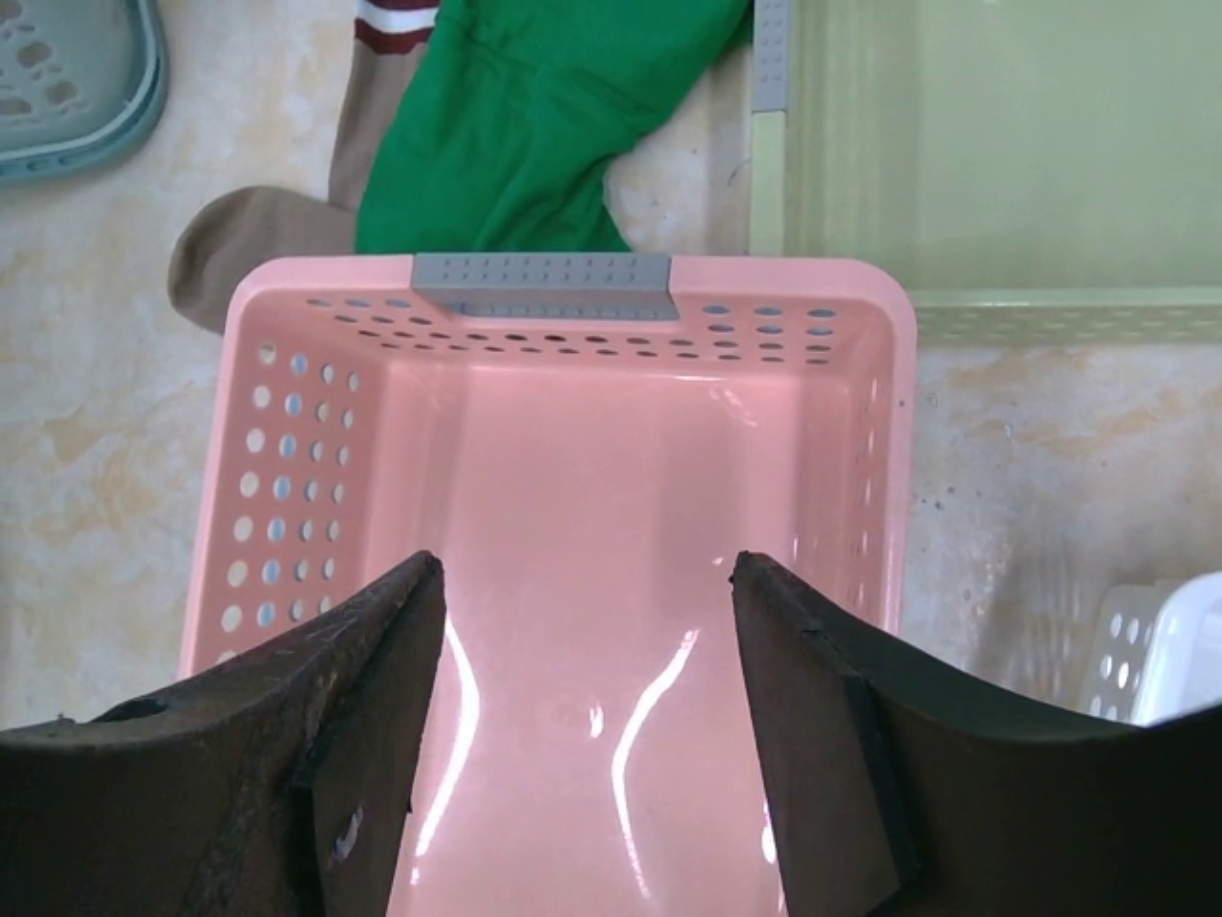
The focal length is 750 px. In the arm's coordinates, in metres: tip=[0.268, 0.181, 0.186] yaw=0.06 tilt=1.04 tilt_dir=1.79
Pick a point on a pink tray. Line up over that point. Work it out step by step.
Pink tray: pixel (587, 467)
Where the gripper would land: (692, 571)
Gap right in the picture ~ -0.041 m
Gap up in the picture ~ 0.041 m
Picture right, in the arm's axes = (cos(yaw), sin(yaw)) = (cos(0.06), sin(0.06)) = (0.998, 0.060)
Picture up, in the arm's axes = (-sin(yaw), cos(yaw)) = (-0.060, 0.998)
Move = gap right * picture right + gap up * picture up = -0.041 * (0.998, 0.060) + 0.041 * (-0.060, 0.998) = (-0.043, 0.038) m
New position = tip + move = (0.268, 0.181) + (-0.043, 0.038) = (0.225, 0.219) m
Length of the move = sqrt((-0.043)**2 + 0.038**2) = 0.057 m
Lined up already (within 0.02 m)? 0.057 >= 0.02, so no
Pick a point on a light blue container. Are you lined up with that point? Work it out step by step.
Light blue container: pixel (83, 62)
Where the gripper would land: (692, 571)
Gap right in the picture ~ -0.297 m
Gap up in the picture ~ 0.248 m
Picture right, in the arm's axes = (cos(yaw), sin(yaw)) = (cos(0.06), sin(0.06)) = (0.998, 0.060)
Picture up, in the arm's axes = (-sin(yaw), cos(yaw)) = (-0.060, 0.998)
Move = gap right * picture right + gap up * picture up = -0.297 * (0.998, 0.060) + 0.248 * (-0.060, 0.998) = (-0.311, 0.230) m
New position = tip + move = (0.268, 0.181) + (-0.311, 0.230) = (-0.043, 0.411) m
Length of the move = sqrt((-0.311)**2 + 0.230**2) = 0.387 m
Lined up (within 0.02 m)? 0.387 >= 0.02, so no
